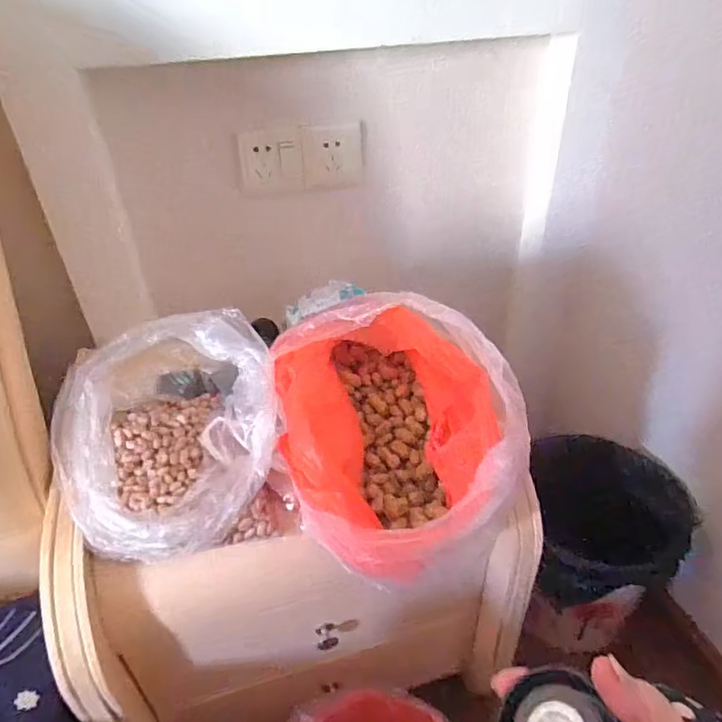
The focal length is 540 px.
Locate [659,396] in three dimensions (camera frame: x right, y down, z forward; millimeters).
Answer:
(431, 51, 782)

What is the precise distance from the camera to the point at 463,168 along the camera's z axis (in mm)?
796

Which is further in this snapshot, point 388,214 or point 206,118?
point 388,214

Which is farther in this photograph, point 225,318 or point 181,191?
point 181,191

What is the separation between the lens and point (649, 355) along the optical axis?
78.3 cm

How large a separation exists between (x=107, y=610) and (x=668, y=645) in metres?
0.70

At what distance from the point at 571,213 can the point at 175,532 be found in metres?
0.70

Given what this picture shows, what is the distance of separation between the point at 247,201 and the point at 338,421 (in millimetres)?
389

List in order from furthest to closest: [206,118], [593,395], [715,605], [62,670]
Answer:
[593,395] → [715,605] → [206,118] → [62,670]

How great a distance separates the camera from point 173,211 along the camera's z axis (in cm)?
71.8

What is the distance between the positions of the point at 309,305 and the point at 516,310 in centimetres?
41.2

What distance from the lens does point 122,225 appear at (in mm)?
696

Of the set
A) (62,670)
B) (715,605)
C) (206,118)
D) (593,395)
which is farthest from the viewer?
(593,395)

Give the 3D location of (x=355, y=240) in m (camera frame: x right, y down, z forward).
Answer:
(-0.008, -0.182, 0.817)

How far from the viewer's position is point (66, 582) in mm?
471

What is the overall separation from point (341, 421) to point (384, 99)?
0.45m

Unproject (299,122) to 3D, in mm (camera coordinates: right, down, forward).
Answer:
(-80, -313, 711)

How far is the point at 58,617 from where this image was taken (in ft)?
1.52

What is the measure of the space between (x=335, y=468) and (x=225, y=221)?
1.418ft

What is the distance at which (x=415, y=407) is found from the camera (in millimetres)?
591

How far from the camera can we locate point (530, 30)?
683 mm

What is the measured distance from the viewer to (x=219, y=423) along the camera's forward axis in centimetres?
52.6

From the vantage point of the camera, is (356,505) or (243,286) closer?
(356,505)
